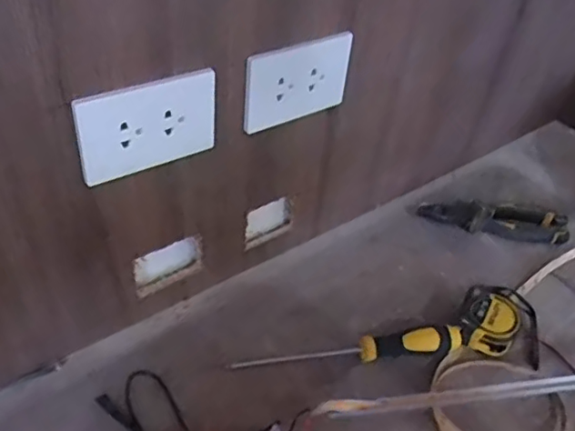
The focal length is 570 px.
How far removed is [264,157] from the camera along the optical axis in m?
0.588

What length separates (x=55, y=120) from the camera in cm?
42.3

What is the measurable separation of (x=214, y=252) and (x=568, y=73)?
67.7 cm

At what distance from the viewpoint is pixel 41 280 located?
0.503 meters

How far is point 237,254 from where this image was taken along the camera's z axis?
654mm

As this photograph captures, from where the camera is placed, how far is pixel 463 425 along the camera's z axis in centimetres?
56.0

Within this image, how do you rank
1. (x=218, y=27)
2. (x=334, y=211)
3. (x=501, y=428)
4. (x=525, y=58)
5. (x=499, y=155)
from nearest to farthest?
(x=218, y=27) < (x=501, y=428) < (x=334, y=211) < (x=525, y=58) < (x=499, y=155)

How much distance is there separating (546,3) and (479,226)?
0.342 m

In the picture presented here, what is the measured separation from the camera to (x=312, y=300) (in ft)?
2.155

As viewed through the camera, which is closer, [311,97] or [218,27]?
[218,27]

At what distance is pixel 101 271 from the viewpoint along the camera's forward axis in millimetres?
533

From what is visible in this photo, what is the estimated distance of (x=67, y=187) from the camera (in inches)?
18.18

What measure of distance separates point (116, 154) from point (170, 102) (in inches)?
2.42

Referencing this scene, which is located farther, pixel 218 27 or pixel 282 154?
pixel 282 154

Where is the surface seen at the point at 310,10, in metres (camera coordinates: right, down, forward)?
(0.021, -0.183, 0.506)

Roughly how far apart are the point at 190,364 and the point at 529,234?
49.4 cm

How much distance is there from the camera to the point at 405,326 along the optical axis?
2.114ft

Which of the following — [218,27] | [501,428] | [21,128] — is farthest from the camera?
[501,428]

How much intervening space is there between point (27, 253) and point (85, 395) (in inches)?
6.33

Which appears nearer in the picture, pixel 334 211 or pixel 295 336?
pixel 295 336

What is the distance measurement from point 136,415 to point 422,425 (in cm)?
27.9

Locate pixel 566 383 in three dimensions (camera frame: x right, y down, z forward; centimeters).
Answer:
(26.2, 15.8, 53.3)

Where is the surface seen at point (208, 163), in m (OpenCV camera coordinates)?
(-0.075, -0.050, 0.542)
